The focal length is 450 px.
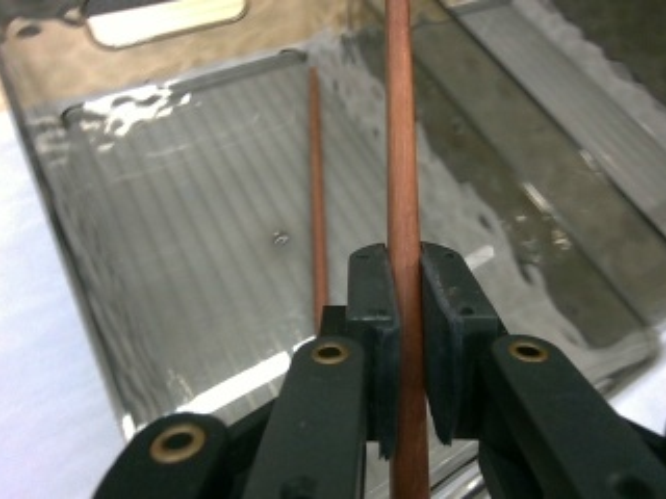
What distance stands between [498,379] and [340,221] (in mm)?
178

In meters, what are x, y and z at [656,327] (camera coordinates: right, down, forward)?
(0.170, 0.041, 0.225)

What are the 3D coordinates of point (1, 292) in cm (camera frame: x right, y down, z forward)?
(-14.4, 1.9, 20.6)

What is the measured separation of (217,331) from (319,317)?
0.046 m

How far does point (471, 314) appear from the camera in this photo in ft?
0.248

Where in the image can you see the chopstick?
(402,156)

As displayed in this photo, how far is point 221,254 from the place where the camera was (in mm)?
225

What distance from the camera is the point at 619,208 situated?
0.170 meters

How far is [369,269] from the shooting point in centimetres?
9.6

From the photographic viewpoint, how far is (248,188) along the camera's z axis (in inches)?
9.66

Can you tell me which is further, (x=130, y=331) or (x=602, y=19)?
(x=602, y=19)

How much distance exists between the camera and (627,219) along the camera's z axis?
0.168 meters

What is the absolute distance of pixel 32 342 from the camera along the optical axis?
19.7 centimetres

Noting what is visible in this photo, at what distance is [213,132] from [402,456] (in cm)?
22.2

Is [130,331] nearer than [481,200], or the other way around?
[130,331]

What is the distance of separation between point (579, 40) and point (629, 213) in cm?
21.5

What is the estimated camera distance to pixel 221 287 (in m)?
0.217

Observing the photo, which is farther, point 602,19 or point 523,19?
point 523,19
